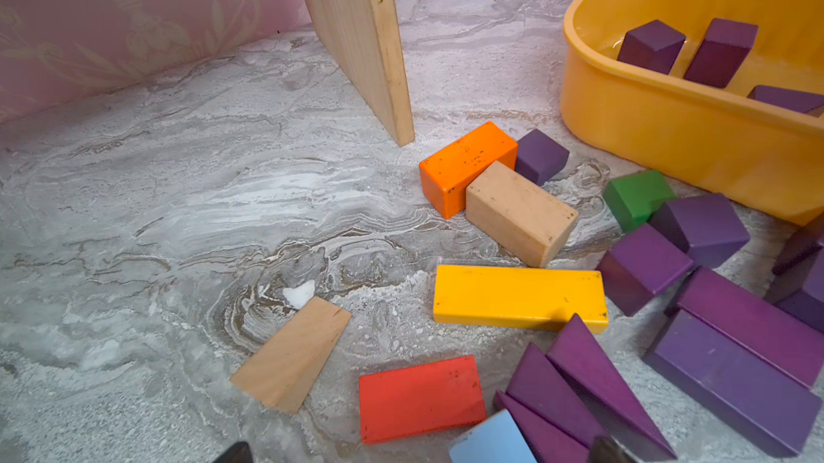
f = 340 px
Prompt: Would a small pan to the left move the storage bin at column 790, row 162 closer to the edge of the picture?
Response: yes

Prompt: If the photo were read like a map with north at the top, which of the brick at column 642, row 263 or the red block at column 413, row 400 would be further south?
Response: the red block

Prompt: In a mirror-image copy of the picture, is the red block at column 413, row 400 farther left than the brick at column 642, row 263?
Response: no

